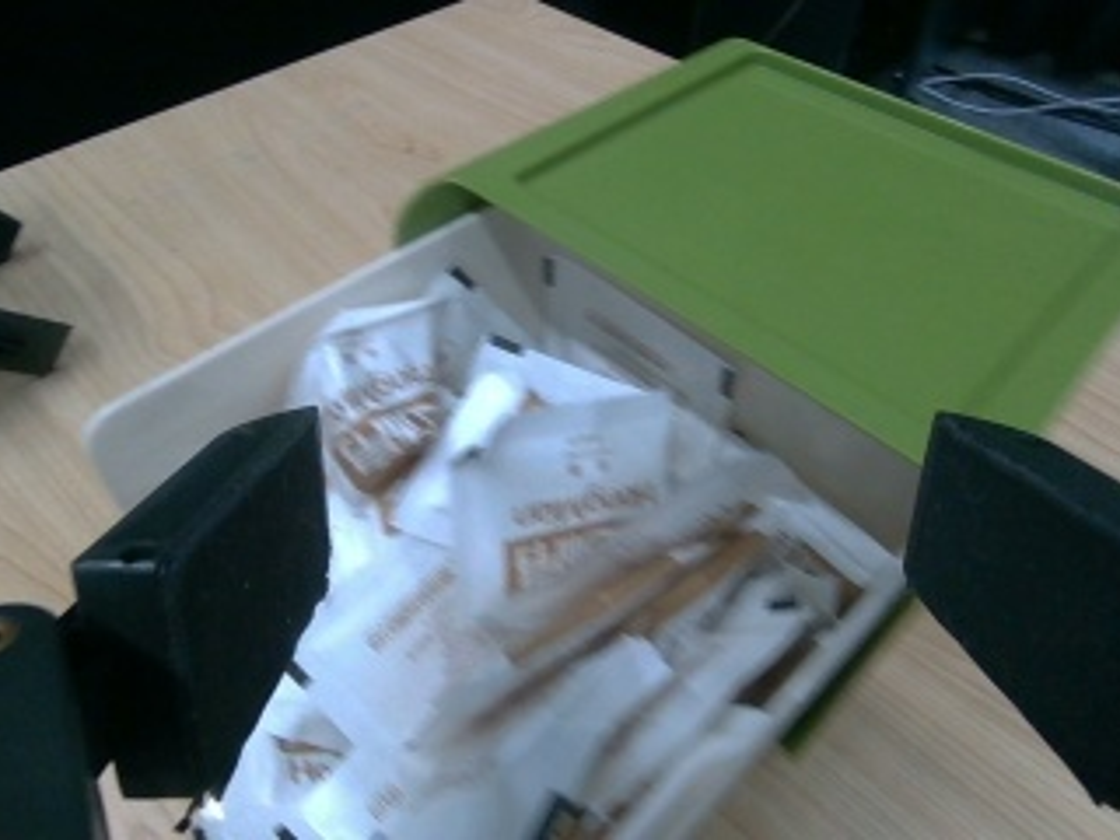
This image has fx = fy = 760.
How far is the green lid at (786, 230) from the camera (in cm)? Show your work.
Real size ~ 13.6 cm
Endpoints: (542, 132), (1091, 352)
Size in the image = sqrt((1091 - 542)**2 + (352 - 132)**2) = 591 px
Distance = focal length * real size / size in the image = 760 * 13.6 / 591 = 17.5 cm
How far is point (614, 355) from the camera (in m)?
0.220
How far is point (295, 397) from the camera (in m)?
0.183
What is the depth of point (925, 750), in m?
0.223
